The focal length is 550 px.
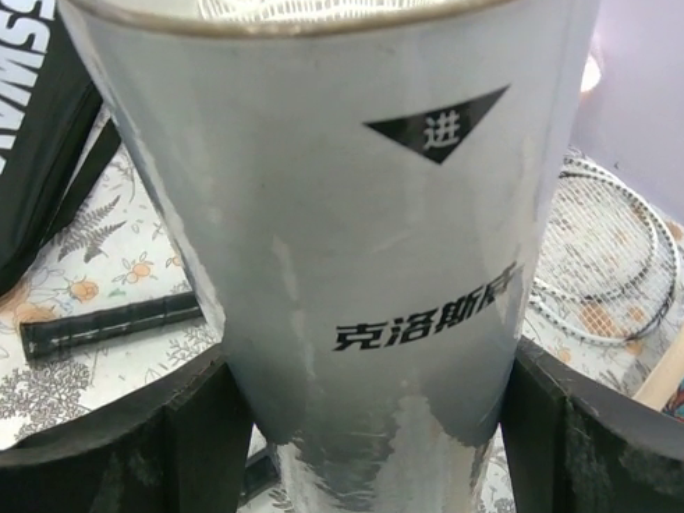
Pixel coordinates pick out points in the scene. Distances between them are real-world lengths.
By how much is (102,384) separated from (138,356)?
0.030 metres

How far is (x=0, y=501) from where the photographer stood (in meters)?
0.051

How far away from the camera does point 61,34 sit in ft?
1.848

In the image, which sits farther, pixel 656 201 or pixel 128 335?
pixel 656 201

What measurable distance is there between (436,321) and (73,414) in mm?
366

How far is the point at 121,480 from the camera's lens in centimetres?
7.2

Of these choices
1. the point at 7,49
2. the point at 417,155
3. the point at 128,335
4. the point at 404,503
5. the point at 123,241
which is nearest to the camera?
the point at 417,155

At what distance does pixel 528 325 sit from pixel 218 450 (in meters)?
0.450

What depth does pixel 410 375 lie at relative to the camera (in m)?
0.089

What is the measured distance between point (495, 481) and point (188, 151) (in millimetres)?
427

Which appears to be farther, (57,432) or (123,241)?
(123,241)

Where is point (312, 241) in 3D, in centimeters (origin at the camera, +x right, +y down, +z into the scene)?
(-0.4, -0.2, 6.8)

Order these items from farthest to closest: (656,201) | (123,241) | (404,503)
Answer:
(656,201), (123,241), (404,503)

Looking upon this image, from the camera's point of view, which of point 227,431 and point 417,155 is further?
point 227,431

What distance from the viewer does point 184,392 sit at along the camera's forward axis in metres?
0.100

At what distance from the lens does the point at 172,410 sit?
0.298 feet

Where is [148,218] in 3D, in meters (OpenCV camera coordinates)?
(-0.164, -0.032, 0.477)

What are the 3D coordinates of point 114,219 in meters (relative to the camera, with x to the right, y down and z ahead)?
(-0.188, -0.030, 0.467)

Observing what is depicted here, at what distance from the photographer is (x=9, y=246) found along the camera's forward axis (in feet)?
1.355

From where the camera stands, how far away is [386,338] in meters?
0.081

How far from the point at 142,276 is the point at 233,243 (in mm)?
400

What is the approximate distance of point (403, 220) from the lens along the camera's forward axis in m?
0.066

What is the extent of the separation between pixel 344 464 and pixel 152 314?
0.331 m
